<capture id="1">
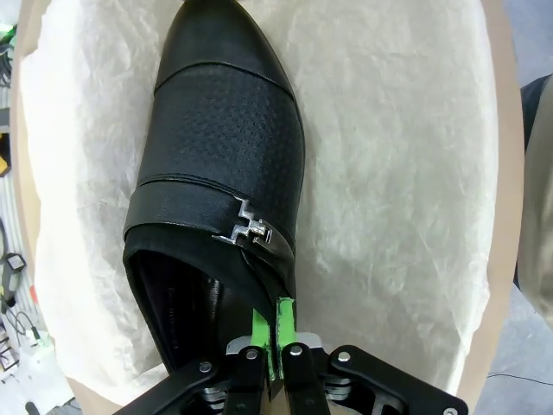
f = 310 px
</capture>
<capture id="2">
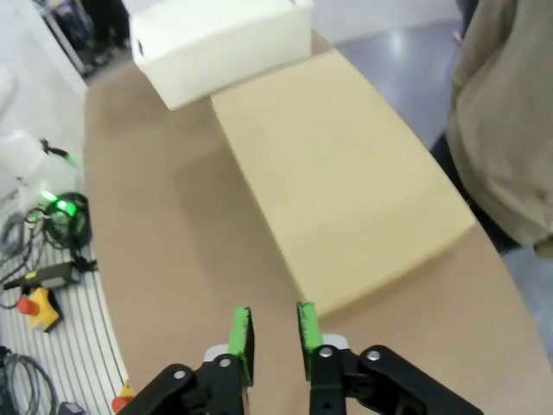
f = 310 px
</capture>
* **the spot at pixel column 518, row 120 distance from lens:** 38.3 centimetres.
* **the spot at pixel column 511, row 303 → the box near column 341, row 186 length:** 33.0 centimetres.
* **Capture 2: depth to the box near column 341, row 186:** 35.2 centimetres.
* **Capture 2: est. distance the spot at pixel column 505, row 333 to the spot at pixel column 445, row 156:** 43.8 centimetres.
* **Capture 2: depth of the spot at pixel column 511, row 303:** 37.0 centimetres.
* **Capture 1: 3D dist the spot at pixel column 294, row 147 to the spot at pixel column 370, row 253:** 13.0 centimetres.
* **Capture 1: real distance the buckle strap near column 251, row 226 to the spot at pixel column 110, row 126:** 10.7 centimetres.
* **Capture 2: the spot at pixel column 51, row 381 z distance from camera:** 53.1 centimetres.
